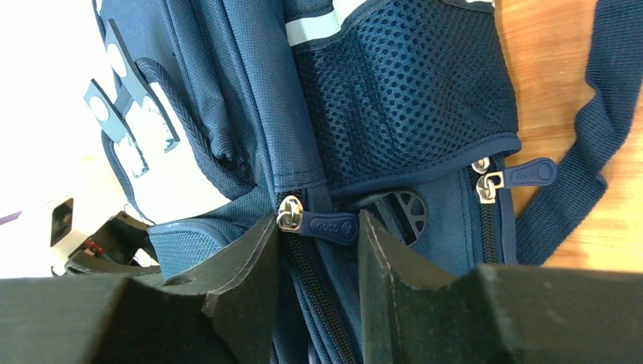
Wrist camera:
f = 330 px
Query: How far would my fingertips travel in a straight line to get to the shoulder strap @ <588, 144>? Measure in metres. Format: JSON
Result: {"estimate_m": 0.140}
